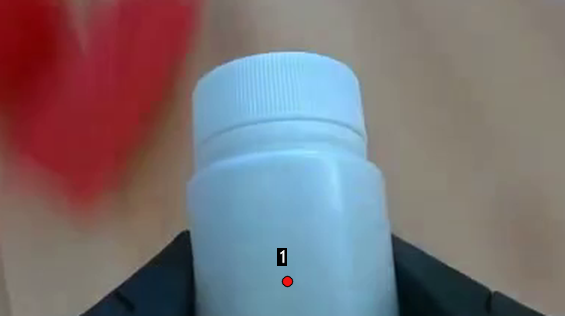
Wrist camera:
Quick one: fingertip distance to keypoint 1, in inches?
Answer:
1.3 inches.
